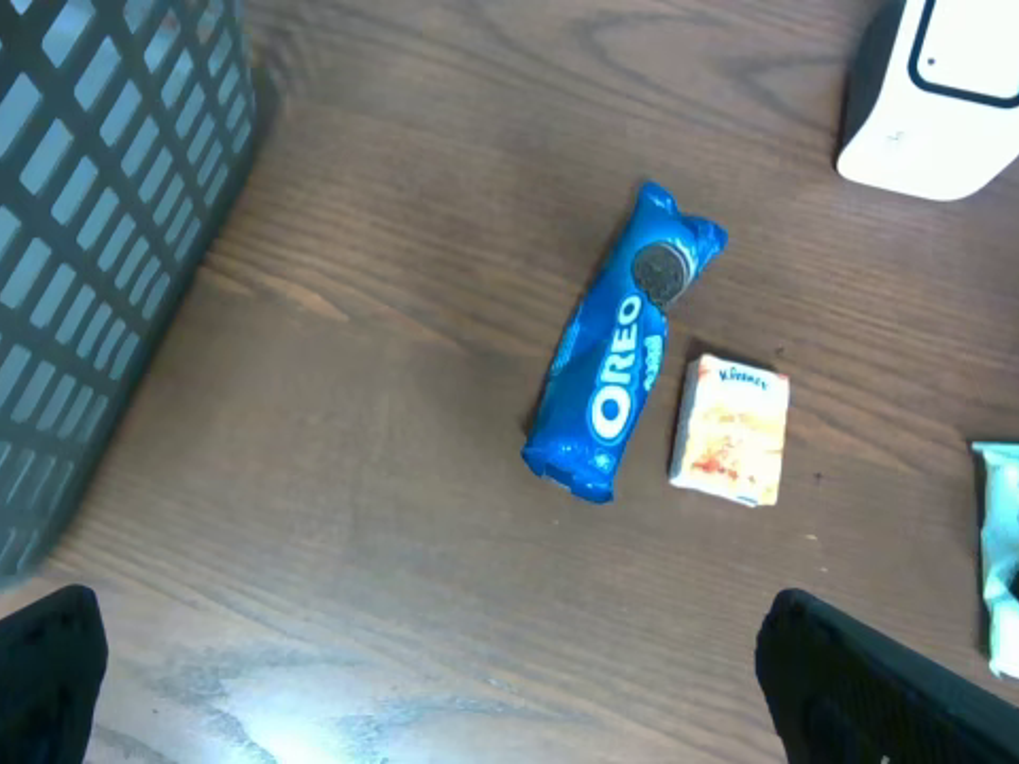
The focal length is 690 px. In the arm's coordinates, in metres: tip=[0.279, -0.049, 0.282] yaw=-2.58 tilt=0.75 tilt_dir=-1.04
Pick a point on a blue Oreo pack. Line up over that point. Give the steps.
Blue Oreo pack: pixel (608, 359)
Where the gripper would land: (405, 599)
Offset right in the picture ≈ 0.109 m
Offset up in the picture ≈ 0.130 m
Picture right, in the arm's axes = (cos(yaw), sin(yaw)) = (cos(-2.58), sin(-2.58)) = (-0.846, -0.533)
Picture up, in the arm's axes = (-sin(yaw), cos(yaw)) = (0.533, -0.846)
Move = offset right × picture right + offset up × picture up = 0.109 × (-0.846, -0.533) + 0.130 × (0.533, -0.846) = (-0.023, -0.168) m
Goal = tip + move = (0.279, -0.049) + (-0.023, -0.168) = (0.256, -0.217) m
Length of the move = √((-0.023)² + (-0.168)²) = 0.170 m
Lined up before moving (within 0.02 m)? 0.170 ≥ 0.02, so no
